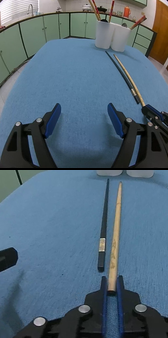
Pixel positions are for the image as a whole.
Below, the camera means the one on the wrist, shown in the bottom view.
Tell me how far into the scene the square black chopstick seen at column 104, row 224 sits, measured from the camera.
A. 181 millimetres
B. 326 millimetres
A
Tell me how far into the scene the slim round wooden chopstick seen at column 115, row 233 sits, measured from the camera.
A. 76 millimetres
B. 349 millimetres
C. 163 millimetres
C
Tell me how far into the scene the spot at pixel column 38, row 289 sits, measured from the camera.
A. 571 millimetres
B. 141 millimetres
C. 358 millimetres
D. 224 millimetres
B
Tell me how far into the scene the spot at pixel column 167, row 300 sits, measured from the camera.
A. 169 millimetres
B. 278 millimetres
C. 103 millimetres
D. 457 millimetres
C
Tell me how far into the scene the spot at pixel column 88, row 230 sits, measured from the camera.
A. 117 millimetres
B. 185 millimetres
B
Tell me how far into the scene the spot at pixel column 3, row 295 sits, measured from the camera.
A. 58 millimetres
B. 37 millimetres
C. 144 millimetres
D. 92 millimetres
C
